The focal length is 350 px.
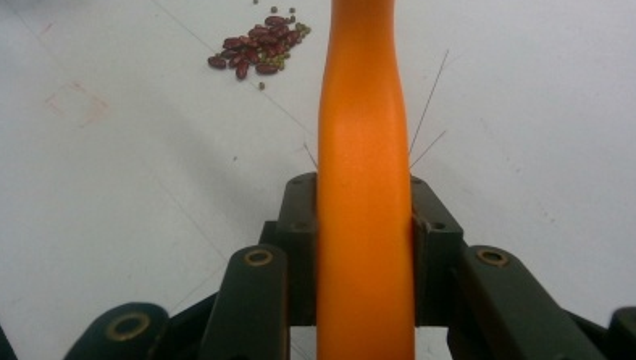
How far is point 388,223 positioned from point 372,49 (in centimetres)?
4.6

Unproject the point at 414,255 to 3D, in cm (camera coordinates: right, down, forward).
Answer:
(2.2, 1.7, 7.9)

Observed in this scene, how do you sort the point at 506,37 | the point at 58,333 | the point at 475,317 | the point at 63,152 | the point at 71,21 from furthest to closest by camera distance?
the point at 71,21, the point at 506,37, the point at 63,152, the point at 58,333, the point at 475,317

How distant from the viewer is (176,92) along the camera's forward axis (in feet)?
0.836

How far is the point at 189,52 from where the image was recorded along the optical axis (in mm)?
273

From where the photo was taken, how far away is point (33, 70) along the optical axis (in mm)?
271

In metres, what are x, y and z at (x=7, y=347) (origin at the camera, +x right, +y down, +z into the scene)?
(-0.161, 0.087, 0.183)

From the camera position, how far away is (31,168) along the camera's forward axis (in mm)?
231

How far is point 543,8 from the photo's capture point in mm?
278

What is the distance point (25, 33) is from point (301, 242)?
347mm

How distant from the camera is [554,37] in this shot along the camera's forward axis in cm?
26.4

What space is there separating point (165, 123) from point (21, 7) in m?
0.197

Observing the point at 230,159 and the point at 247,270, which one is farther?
the point at 230,159

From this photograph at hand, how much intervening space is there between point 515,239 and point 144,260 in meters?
0.212

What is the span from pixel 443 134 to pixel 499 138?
3.6 cm

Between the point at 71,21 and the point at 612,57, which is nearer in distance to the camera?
the point at 612,57

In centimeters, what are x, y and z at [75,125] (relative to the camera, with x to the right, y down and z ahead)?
(-17.0, -3.8, 24.6)

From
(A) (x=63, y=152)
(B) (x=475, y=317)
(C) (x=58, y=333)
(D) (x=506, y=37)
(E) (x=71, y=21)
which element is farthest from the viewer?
(E) (x=71, y=21)

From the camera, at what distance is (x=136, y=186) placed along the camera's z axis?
0.222 metres

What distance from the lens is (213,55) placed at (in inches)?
10.64

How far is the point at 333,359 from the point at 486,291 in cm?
3.5

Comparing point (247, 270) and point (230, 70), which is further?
point (230, 70)

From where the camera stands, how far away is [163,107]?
25.0 centimetres
